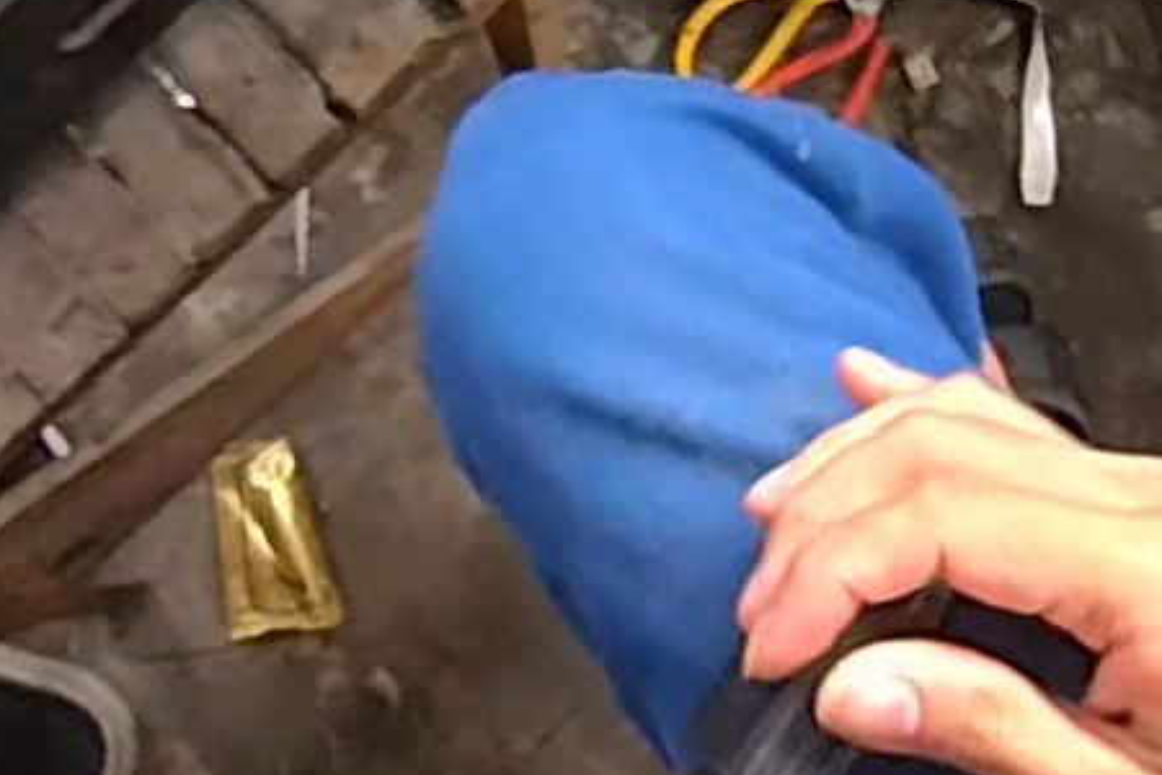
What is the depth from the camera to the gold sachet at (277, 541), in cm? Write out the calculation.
Opposite edges: (262, 441), (286, 640)
True size across the line of sight: about 10.1 cm
Apparent size = sqrt((286 - 262)^2 + (640 - 441)^2) = 200 px
Focal length: about 1630 px
Depth = focal length * true size / apparent size = 1630 * 10.1 / 200 = 82.3 cm
